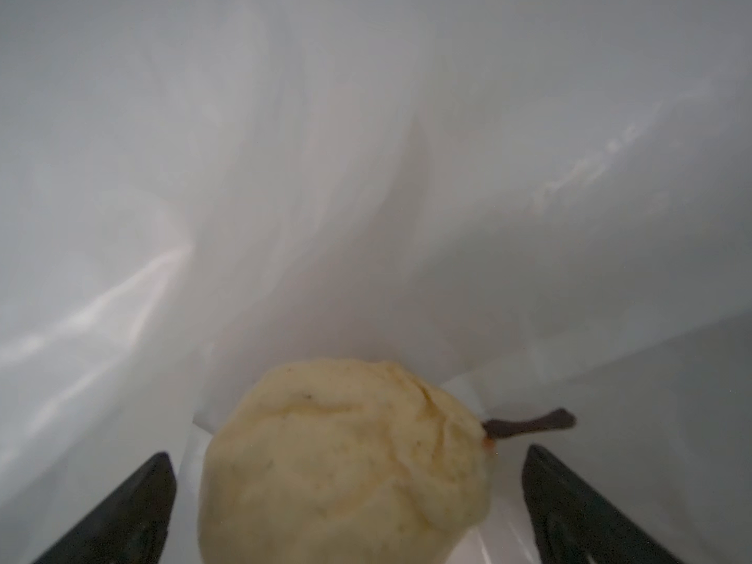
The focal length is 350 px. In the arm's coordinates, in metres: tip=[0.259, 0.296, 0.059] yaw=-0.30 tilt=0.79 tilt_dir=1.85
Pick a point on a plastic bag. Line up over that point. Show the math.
Plastic bag: pixel (618, 178)
Going straight down, the gripper lands at: (339, 464)
Error right in the image ≈ 0.077 m
Error up in the image ≈ 0.077 m
Image right, in the arm's axes = (cos(yaw), sin(yaw)) = (cos(-0.30), sin(-0.30)) = (0.955, -0.296)
Image up, in the arm's axes = (-sin(yaw), cos(yaw)) = (0.296, 0.955)
Move = error right · image right + error up · image up = 0.077 · (0.955, -0.296) + 0.077 · (0.296, 0.955) = (0.096, 0.051) m
Goal = tip + move = (0.259, 0.296) + (0.096, 0.051) = (0.355, 0.347) m
Length of the move = √(0.096² + 0.051²) = 0.109 m
Lined up before the move (within 0.02 m)? 0.109 ≥ 0.02, so no
